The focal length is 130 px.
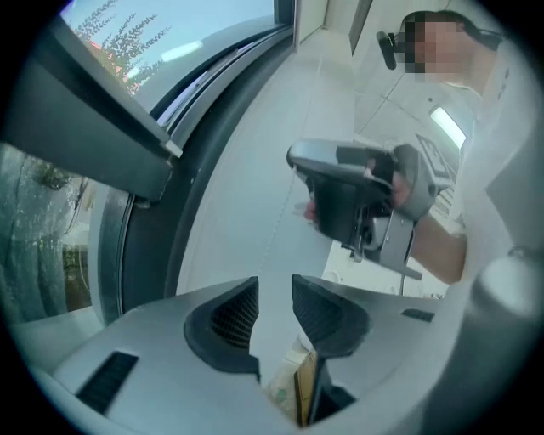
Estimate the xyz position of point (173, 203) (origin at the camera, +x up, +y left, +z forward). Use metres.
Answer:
(0.020, 0.153, 0.168)

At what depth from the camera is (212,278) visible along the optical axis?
0.191m

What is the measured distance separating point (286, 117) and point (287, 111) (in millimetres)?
20

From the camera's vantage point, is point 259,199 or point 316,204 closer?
point 316,204

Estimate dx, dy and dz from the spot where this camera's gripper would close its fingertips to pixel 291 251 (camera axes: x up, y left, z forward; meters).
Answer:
(-0.003, -0.019, 0.085)

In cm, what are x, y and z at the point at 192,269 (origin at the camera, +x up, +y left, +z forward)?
(-9.4, 14.1, 19.2)

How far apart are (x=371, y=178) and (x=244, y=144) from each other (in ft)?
0.692

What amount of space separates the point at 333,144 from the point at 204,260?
0.779 feet

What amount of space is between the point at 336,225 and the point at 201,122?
276 millimetres

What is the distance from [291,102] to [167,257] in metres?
0.383

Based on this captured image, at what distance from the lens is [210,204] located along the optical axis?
20.3 centimetres

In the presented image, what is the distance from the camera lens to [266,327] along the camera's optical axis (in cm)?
18.1

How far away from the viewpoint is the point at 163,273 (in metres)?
0.161

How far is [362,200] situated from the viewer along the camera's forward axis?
0.122 metres

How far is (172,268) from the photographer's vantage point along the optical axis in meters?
0.168

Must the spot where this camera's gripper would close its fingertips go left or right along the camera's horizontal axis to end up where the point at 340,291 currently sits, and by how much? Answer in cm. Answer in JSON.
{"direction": "right", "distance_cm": 3.3}

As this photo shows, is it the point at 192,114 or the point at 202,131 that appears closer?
the point at 192,114

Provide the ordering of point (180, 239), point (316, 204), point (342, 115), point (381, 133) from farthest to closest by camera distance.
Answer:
point (381, 133), point (342, 115), point (180, 239), point (316, 204)

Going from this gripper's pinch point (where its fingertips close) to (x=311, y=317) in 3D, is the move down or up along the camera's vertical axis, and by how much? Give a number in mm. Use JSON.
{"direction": "down", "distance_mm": 23}

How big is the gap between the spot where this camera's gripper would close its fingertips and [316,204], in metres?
0.083

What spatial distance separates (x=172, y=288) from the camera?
0.557 feet

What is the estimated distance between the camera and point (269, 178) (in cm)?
20.5

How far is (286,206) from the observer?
0.200 metres

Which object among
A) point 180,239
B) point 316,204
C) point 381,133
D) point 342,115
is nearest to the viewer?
point 316,204

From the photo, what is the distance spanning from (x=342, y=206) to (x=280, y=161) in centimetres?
12.9

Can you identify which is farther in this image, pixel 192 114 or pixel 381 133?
pixel 381 133

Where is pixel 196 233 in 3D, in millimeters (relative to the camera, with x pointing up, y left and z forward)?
(-29, 130, 197)
